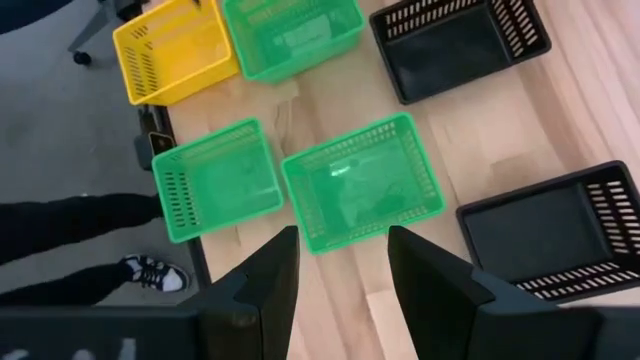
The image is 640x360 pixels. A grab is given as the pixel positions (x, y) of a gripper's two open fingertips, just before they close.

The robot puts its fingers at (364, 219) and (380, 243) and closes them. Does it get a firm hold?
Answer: Yes

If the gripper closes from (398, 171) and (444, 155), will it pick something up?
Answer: Yes

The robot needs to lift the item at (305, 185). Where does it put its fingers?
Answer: [[349, 119], [361, 163]]

